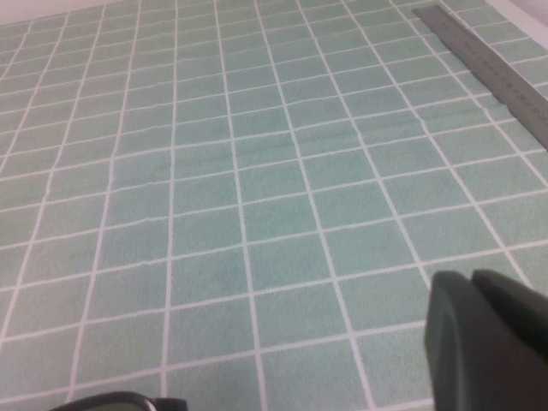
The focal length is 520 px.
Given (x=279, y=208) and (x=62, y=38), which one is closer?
(x=279, y=208)

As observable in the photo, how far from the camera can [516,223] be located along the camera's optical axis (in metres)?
0.32

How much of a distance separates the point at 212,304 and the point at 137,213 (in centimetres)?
11.2

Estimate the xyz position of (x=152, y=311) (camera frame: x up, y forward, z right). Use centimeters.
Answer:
(-5.6, 30.7, -7.0)

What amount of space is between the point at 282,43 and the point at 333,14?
0.08 metres

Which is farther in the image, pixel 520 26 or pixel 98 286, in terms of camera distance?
pixel 520 26

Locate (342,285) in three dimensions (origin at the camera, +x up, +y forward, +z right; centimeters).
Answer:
(-4.0, 30.0, 4.1)

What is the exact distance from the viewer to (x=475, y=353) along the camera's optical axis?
71mm

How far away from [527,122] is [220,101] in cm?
24.9

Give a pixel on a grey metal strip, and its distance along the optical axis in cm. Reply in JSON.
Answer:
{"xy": [488, 64], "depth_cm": 44.4}

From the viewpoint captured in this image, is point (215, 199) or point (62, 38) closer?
point (215, 199)

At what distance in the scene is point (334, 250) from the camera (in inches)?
12.73

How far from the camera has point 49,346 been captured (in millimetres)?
298

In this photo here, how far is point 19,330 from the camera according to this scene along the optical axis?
31.2 centimetres

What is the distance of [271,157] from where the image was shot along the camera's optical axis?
40.2cm

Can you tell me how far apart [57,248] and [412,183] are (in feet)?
0.82

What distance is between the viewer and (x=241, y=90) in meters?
0.47

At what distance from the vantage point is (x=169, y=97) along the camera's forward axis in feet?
1.58
